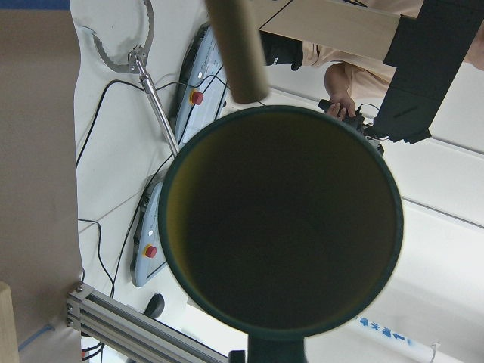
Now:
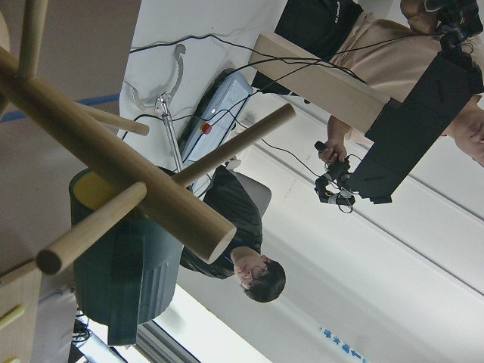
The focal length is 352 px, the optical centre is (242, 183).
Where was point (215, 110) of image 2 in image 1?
[202, 75]
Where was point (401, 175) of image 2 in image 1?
[437, 99]
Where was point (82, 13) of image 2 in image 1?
out of view
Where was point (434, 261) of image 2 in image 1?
[460, 214]
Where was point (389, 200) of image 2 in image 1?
[428, 134]
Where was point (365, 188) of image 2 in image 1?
[396, 129]
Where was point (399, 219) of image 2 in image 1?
[414, 180]
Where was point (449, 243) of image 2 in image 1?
[472, 191]
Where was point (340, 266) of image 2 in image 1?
hidden
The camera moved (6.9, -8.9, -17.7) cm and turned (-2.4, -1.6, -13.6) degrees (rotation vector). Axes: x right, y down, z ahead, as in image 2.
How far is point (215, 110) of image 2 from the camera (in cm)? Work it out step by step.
Match in image 1: (202, 75)
Lens distortion: small
Corrected for the turn = (202, 75) rotated by (2.4, 1.6, 13.6) degrees = (240, 54)
Disparity in y = 54 − 110 = -56 px
Pixels from centre = 54 − 183 = -129 px
Depth = (focal length × move down − pixels from centre × move ahead) / disparity = (352 × (-8.9) − (-129) × (-17.7)) / (-56) = (-3132.8 − 2283.3) / (-56) = -5416.1 / (-56) = 96.7 cm
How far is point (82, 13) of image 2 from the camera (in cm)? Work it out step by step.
Match in image 1: out of view, so can't triangulate
Estimated depth ≈ 37.3 cm
